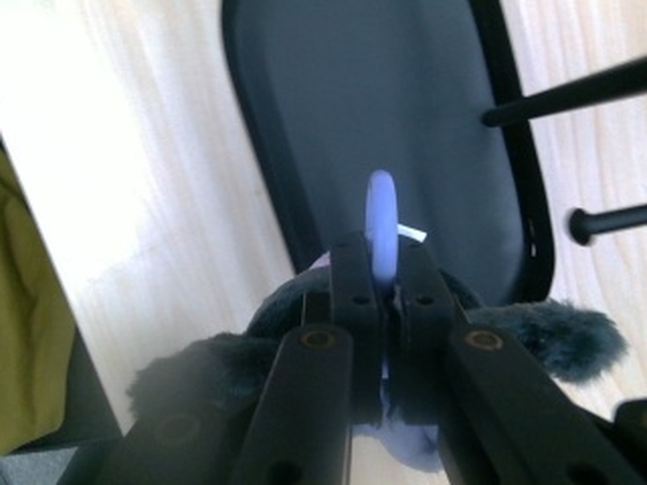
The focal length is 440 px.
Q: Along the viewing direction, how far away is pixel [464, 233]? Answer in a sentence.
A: The distance from the camera to pixel [464, 233] is 28.6 cm.
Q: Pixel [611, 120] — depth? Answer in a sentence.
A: Looking through the camera, pixel [611, 120] is about 27.4 cm away.
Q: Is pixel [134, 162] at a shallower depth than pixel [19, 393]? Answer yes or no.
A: yes
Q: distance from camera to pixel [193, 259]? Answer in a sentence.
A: The estimated depth of pixel [193, 259] from the camera is 30.0 cm.
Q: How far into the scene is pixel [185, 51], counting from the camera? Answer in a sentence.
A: Pixel [185, 51] has a depth from the camera of 27.3 cm.
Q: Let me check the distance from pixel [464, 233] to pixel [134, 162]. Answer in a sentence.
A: The vector from pixel [464, 233] to pixel [134, 162] has a length of 22.0 cm.
